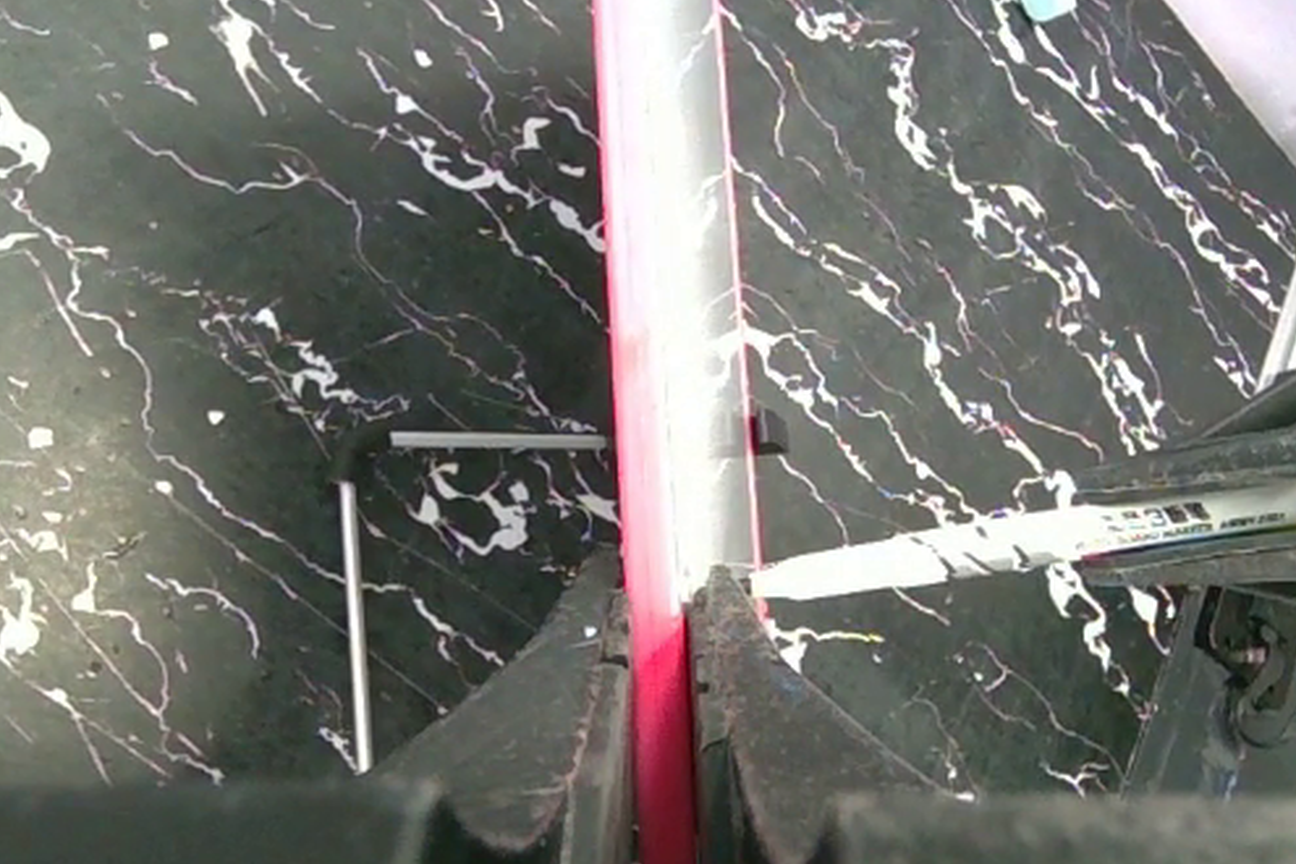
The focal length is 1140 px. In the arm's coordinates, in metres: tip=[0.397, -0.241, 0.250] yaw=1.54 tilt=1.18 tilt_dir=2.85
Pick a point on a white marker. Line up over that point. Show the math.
White marker: at (1022, 540)
Spot straight below the gripper: (258, 654)
Error right in the picture ≈ 0.089 m
Error up in the picture ≈ 0.015 m
Picture right, in the arm's axes = (cos(yaw), sin(yaw)) = (cos(1.54), sin(1.54)) = (0.031, 1.000)
Picture up, in the arm's axes = (-sin(yaw), cos(yaw)) = (-1.000, 0.031)
Move = error right × picture right + error up × picture up = 0.089 × (0.031, 1.000) + 0.015 × (-1.000, 0.031) = (-0.012, 0.089) m
Target = tip + move = (0.397, -0.241) + (-0.012, 0.089) = (0.385, -0.152) m
Distance to move = √((-0.012)² + 0.089²) = 0.090 m
Already lined up (within 0.02 m)? 0.090 ≥ 0.02, so no
